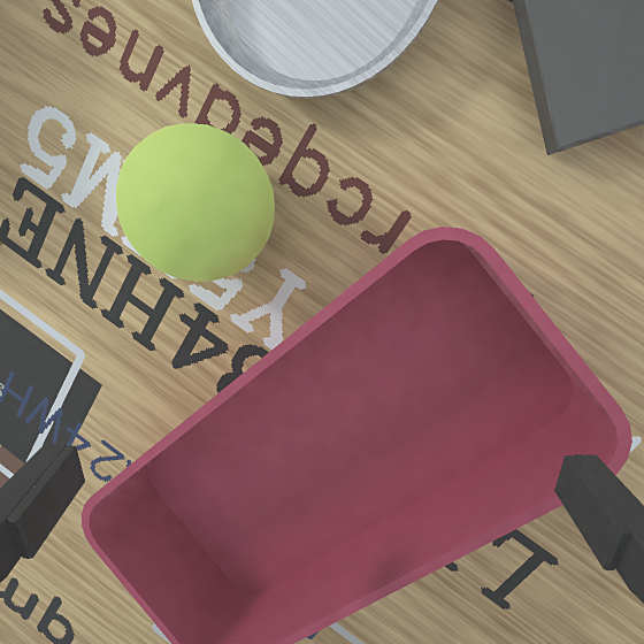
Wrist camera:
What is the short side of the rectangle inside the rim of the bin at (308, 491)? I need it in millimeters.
73
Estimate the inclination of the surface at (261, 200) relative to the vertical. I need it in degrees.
12
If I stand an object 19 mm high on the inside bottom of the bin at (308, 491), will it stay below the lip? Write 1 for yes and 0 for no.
1
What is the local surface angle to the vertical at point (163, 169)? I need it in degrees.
67
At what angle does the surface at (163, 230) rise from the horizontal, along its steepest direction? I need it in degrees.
21
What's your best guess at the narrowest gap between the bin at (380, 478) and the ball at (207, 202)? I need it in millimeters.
25
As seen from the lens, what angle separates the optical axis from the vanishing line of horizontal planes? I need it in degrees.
72
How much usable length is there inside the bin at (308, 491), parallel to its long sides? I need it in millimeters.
157
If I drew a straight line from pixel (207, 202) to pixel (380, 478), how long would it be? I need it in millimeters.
113
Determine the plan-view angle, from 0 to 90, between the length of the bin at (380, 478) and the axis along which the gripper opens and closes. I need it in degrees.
41
